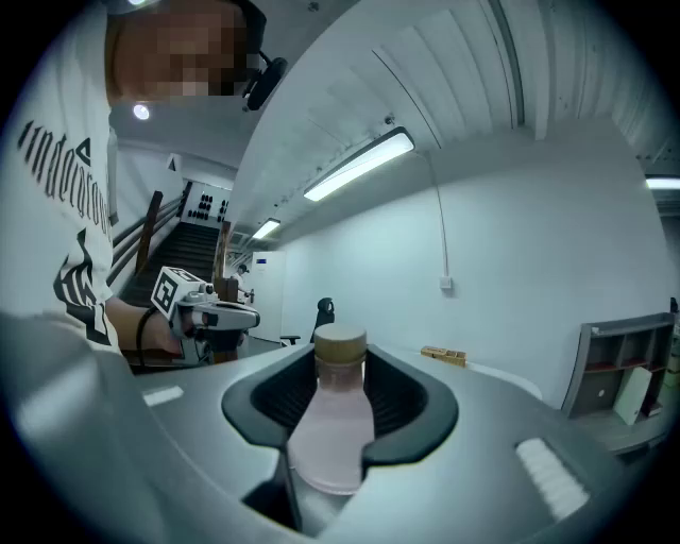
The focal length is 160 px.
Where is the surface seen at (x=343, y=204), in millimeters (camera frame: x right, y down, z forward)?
(34, -934, 2240)

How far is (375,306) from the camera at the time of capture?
1639 mm

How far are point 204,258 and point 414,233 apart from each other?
15.271 ft

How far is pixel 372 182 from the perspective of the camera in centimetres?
187.1

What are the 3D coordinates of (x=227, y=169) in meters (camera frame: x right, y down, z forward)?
(-3.462, -3.031, 3.834)

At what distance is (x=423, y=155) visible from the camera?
1.334 m

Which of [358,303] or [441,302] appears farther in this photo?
[358,303]

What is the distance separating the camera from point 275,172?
179.7cm

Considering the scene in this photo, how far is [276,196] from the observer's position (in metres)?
2.381

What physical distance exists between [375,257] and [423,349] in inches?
39.89

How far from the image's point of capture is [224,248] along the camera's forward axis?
2.643 metres

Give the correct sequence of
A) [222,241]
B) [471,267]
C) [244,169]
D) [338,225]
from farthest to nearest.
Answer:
[222,241]
[338,225]
[244,169]
[471,267]

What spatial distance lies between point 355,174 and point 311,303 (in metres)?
1.965

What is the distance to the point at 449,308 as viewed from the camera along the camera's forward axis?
1.103 meters

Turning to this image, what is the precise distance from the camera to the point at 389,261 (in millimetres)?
1580

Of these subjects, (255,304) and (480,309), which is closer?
(480,309)

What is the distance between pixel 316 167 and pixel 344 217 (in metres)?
0.760

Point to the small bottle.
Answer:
(330, 425)
